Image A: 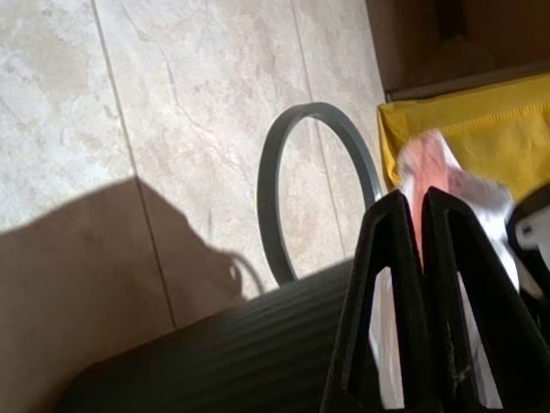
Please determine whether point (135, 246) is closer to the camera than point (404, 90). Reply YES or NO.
YES.

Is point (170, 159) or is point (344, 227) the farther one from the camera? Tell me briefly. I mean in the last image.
Point (344, 227).

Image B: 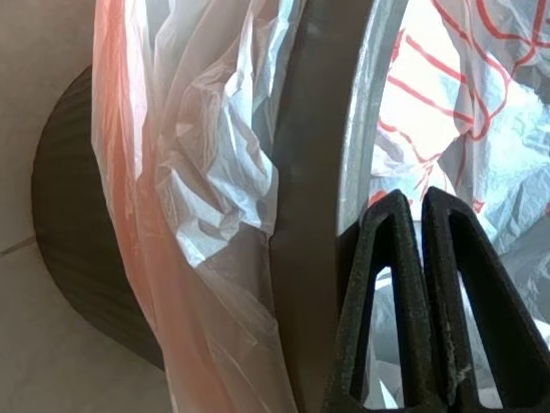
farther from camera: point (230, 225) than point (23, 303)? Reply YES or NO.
NO.

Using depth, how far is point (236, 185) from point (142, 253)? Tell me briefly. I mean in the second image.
About 28mm, straight-line.

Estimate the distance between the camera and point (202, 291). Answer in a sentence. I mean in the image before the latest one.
I'd say 555mm.

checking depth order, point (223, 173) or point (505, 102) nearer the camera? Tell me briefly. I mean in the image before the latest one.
Going with point (223, 173).

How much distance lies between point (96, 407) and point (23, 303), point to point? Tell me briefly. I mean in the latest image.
Around 74mm.

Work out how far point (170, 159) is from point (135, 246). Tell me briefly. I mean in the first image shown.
Roughly 79mm in a straight line.

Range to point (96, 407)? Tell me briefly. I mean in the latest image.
Roughly 383mm.

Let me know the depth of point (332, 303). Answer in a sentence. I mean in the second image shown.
I'd estimate 108mm.

